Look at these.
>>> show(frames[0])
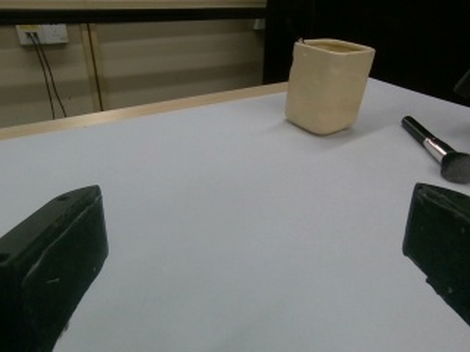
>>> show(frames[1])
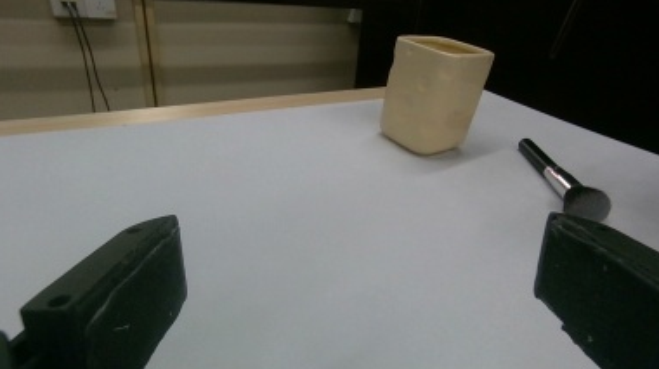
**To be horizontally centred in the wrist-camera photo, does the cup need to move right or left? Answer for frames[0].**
left

